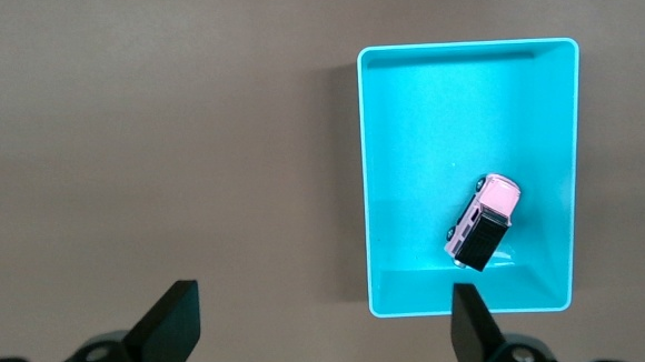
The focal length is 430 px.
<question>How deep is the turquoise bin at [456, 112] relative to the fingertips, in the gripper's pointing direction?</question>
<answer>41.4cm</answer>
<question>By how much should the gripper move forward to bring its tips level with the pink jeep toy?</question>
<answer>35.8cm</answer>
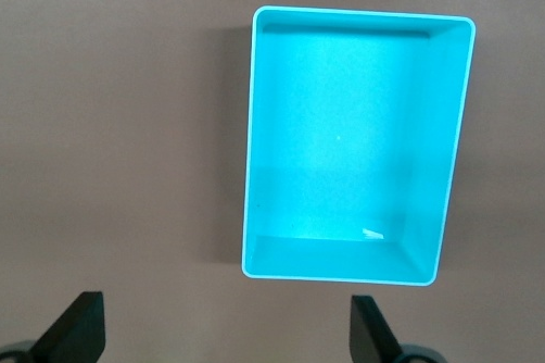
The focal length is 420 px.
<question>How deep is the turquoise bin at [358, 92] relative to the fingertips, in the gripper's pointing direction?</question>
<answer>40.8cm</answer>
